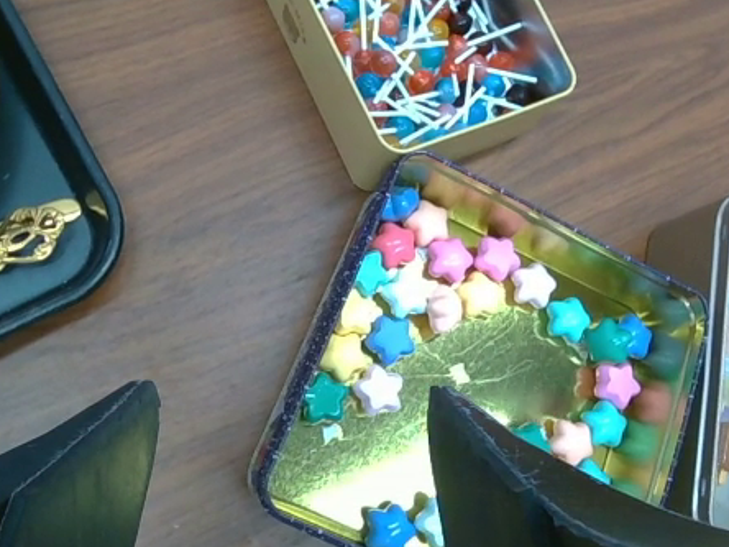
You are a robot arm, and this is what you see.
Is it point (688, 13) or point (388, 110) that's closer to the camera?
Point (388, 110) is the nearer one.

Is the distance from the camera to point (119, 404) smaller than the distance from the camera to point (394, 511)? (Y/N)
Y.

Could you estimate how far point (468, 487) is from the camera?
Looks like 108 millimeters.

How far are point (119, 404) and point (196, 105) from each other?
Around 239 millimeters, point to point.

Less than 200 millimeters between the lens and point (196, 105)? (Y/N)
N.

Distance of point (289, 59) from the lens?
About 346 millimeters.

